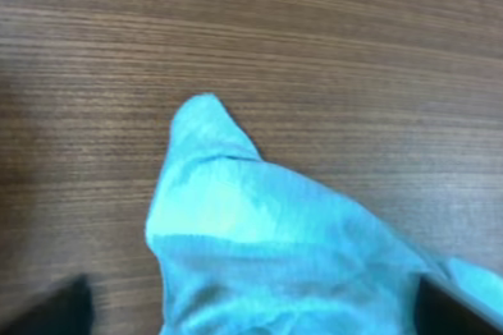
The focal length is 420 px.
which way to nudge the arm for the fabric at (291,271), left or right Right.
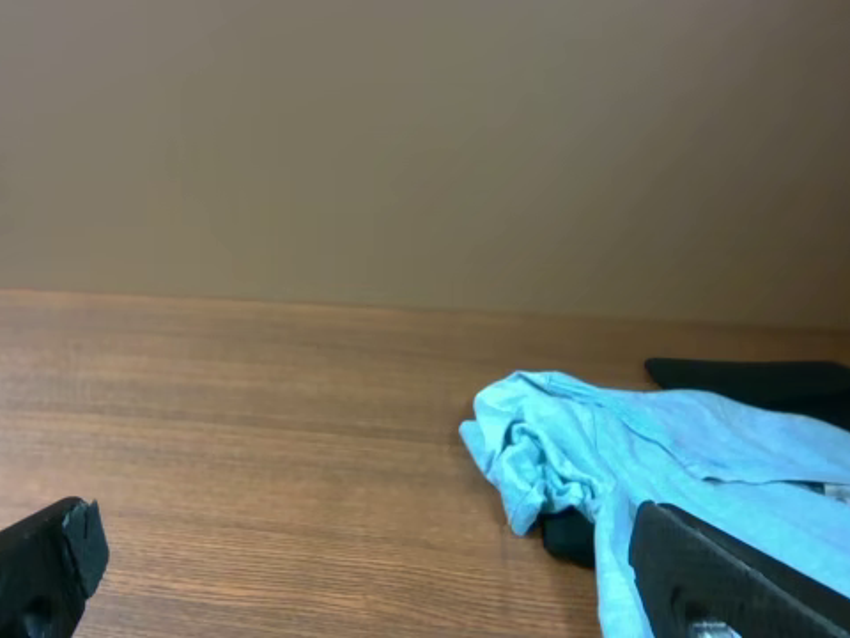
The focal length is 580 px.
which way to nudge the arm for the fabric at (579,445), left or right Right.
